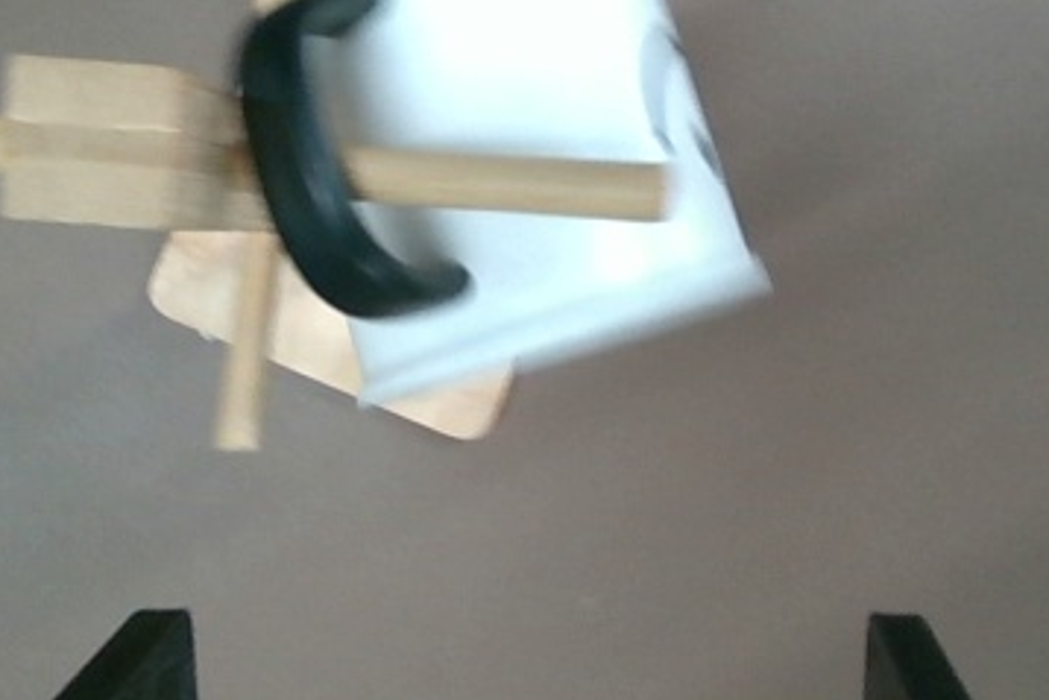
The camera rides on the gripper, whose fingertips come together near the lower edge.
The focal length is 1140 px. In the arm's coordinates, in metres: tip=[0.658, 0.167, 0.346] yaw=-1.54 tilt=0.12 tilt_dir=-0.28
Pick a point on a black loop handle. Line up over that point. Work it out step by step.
Black loop handle: at (332, 247)
Spot straight below the gripper: (555, 406)
Offset right in the picture ≈ -0.032 m
Offset up in the picture ≈ 0.064 m
Picture right, in the arm's axes = (cos(yaw), sin(yaw)) = (cos(-1.54), sin(-1.54)) = (0.031, -1.000)
Picture up, in the arm's axes = (-sin(yaw), cos(yaw)) = (1.000, 0.031)
Move = offset right × picture right + offset up × picture up = -0.032 × (0.031, -1.000) + 0.064 × (1.000, 0.031) = (0.063, 0.034) m
Target = tip + move = (0.658, 0.167) + (0.063, 0.034) = (0.721, 0.201) m
Length of the move = √(0.063² + 0.034²) = 0.072 m
Lined up to begin with (within 0.02 m)? 0.072 ≥ 0.02, so no
